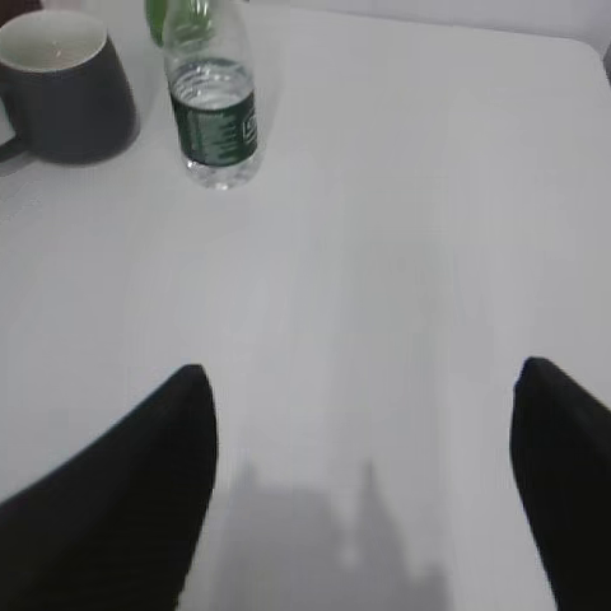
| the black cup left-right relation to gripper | Left. |
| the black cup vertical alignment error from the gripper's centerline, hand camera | Up: 0.019 metres. |
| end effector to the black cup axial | 0.340 metres. |
